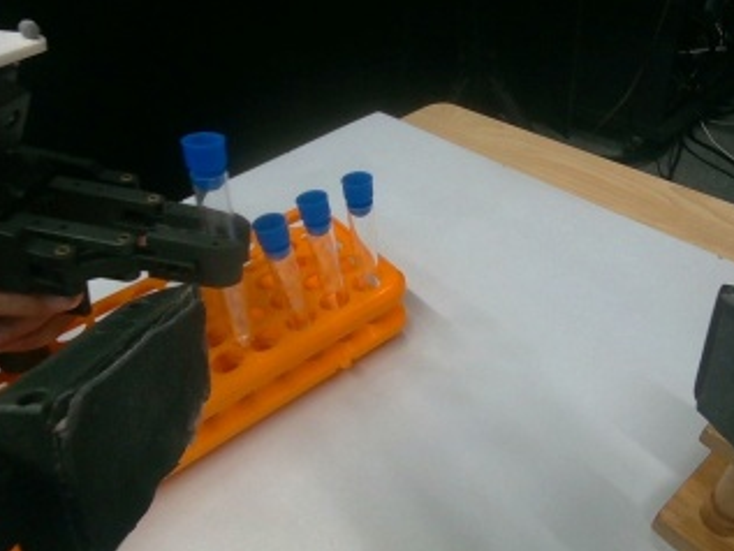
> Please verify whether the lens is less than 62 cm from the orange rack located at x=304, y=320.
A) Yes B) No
A
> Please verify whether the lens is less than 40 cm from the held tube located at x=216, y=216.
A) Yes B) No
A
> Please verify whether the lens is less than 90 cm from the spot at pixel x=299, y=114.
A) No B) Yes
A
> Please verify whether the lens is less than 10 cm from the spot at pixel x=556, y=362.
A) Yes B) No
B
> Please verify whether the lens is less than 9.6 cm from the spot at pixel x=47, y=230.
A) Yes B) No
B
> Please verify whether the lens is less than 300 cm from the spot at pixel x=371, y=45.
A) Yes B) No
A
